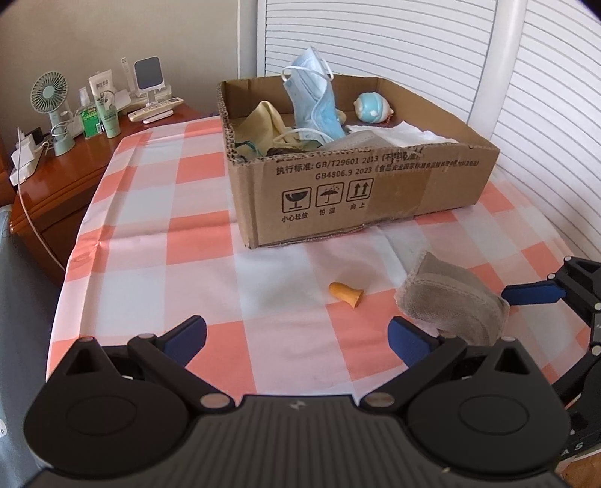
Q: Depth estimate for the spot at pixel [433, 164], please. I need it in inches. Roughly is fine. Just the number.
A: 8
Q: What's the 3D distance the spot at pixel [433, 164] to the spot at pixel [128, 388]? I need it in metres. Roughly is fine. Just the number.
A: 0.23
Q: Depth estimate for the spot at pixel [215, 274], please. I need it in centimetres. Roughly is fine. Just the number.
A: 20
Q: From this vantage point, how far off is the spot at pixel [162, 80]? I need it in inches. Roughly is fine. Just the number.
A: 20
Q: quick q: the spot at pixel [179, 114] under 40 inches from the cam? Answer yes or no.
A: yes
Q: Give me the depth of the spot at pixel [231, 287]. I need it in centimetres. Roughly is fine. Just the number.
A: 19
